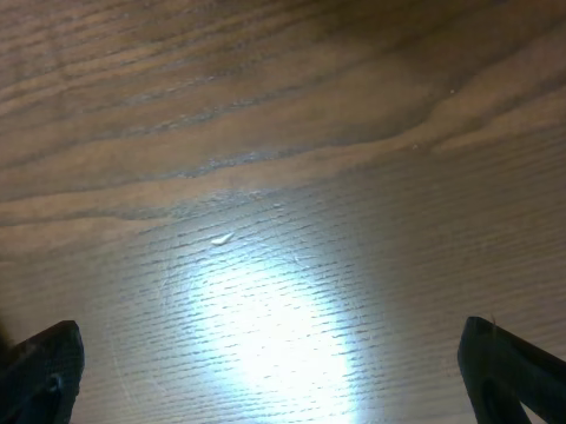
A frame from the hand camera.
distance camera the point at (43, 141)
Answer: 0.198 m
distance camera the point at (547, 271)
Answer: 0.218 m
distance camera the point at (347, 98)
Answer: 0.193 m
distance camera the point at (256, 67)
Answer: 0.189 m
distance camera the point at (113, 186)
Answer: 0.205 m
distance camera the point at (489, 366)
Answer: 0.085 m
How far does the camera sit from the point at (224, 86)?
Answer: 0.191 m
